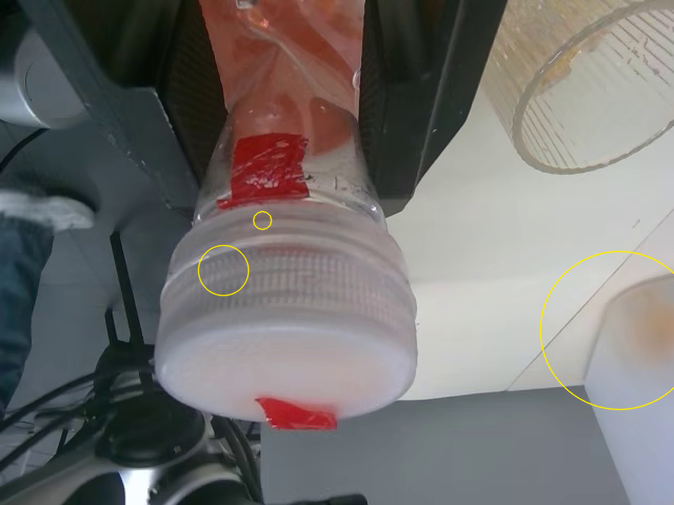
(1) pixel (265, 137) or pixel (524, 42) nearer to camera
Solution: pixel (265, 137)
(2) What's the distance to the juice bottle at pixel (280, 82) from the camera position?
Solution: 74 millimeters
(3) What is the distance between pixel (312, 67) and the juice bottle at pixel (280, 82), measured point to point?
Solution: 10 millimeters
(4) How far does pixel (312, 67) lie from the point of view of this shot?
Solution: 81 millimeters
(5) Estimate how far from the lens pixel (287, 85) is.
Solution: 74 millimeters
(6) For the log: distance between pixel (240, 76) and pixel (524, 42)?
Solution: 117 millimeters
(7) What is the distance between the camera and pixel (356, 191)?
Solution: 64 millimeters
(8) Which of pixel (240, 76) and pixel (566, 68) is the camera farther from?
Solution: pixel (566, 68)
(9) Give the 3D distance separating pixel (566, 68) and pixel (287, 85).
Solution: 164 millimeters
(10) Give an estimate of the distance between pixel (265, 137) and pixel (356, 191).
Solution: 16 millimeters
